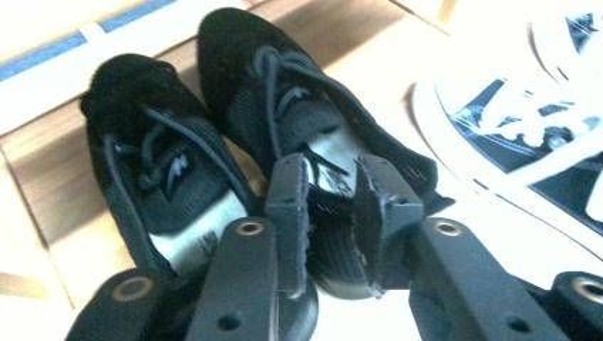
[request] quick q: the spot at pixel [192, 58] under 0.59 meters from the cam? True or false?
[reply] true
[request] How much is the distance from the spot at pixel [231, 259] to the spot at pixel [97, 242]? (Unit: meters)
[reply] 0.221
[request] If I drew a straight line from the spot at pixel [192, 58] to the spot at pixel [545, 104], how long would it be? (Unit: meters)
[reply] 0.306
